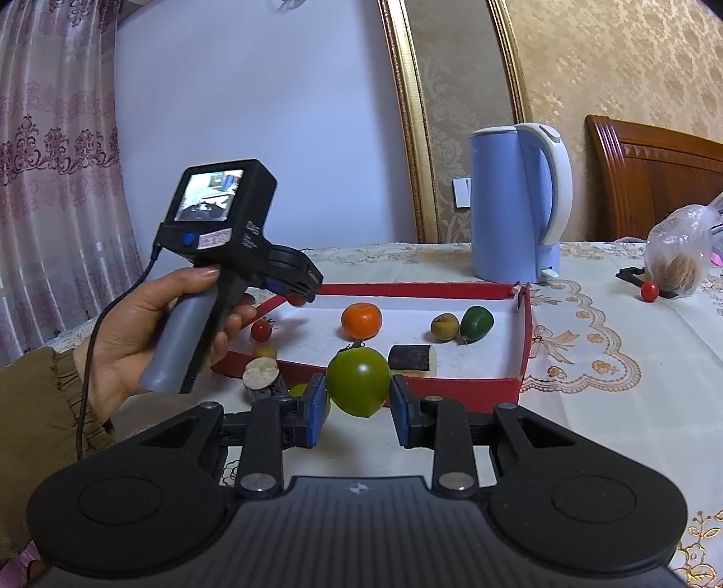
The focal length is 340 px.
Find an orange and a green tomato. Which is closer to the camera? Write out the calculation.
Orange: pixel (362, 317), depth ≈ 35.8 cm
Green tomato: pixel (357, 374), depth ≈ 13.6 cm
Comparison: 13.6 < 35.8
Closer: green tomato
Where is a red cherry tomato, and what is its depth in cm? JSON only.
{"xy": [646, 291], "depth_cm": 32.1}
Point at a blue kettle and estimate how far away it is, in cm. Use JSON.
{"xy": [520, 203], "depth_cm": 42.1}
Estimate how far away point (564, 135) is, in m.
0.864
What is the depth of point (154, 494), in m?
0.046
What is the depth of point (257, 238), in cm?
24.3
